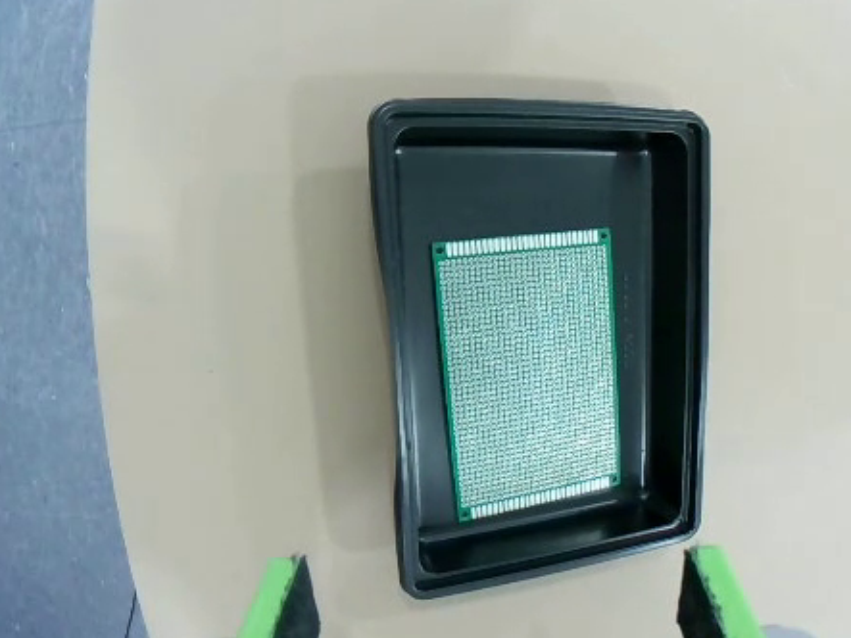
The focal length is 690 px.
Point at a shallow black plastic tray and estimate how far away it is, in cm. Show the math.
Position in the image: (461, 168)
Opposite edges: (538, 102), (538, 573)
Span in the image = 573 - 102 = 471 px
Actual span ≈ 18.8 cm
Distance from the camera = focal length * actual span / span in the image = 690 * 18.8 / 471 = 27.5 cm
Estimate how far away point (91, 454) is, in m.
1.010
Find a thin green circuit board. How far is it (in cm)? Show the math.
Position in the image: (525, 302)
Opposite edges: (520, 237), (542, 503)
Span in the image = sqrt((542 - 520)^2 + (503 - 237)^2) = 267 px
Actual span ≈ 11.8 cm
Distance from the camera = focal length * actual span / span in the image = 690 * 11.8 / 267 = 30.5 cm
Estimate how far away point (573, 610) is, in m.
0.327
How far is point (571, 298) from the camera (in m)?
0.295
